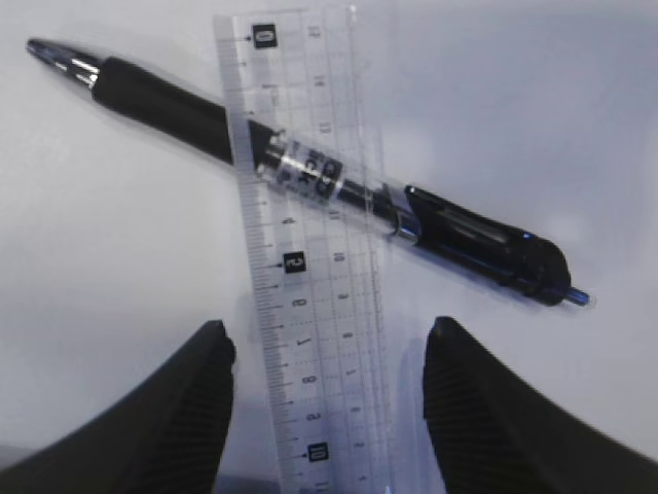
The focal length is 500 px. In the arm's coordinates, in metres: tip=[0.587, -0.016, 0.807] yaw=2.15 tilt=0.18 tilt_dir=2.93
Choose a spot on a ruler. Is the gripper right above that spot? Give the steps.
Ruler: pixel (286, 61)
Where the gripper would land: (323, 325)
Offset right in the image: about -0.008 m
Offset up in the image: about 0.063 m
Image right, in the arm's axes = (cos(yaw), sin(yaw)) = (cos(2.15), sin(2.15)) = (-0.547, 0.837)
Image up, in the arm's axes = (-sin(yaw), cos(yaw)) = (-0.837, -0.547)
Move = offset right * image right + offset up * image up = -0.008 * (-0.547, 0.837) + 0.063 * (-0.837, -0.547) = (-0.048, -0.041) m
Target = tip + move = (0.587, -0.016) + (-0.048, -0.041) = (0.539, -0.057) m
Distance to move = sqrt((-0.048)^2 + (-0.041)^2) = 0.063 m
Lined up (within 0.02 m)? 0.063 >= 0.02, so no
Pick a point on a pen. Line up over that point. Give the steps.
Pen: pixel (508, 254)
Where the gripper would land: (323, 325)
Offset right in the image: about 0.049 m
Offset up in the image: about 0.016 m
Image right, in the arm's axes = (cos(yaw), sin(yaw)) = (cos(2.15), sin(2.15)) = (-0.547, 0.837)
Image up, in the arm's axes = (-sin(yaw), cos(yaw)) = (-0.837, -0.547)
Move = offset right * image right + offset up * image up = 0.049 * (-0.547, 0.837) + 0.016 * (-0.837, -0.547) = (-0.040, 0.032) m
Target = tip + move = (0.587, -0.016) + (-0.040, 0.032) = (0.547, 0.016) m
Distance to move = sqrt((-0.040)^2 + 0.032^2) = 0.051 m
Lined up to begin with (within 0.02 m)? 0.051 >= 0.02, so no
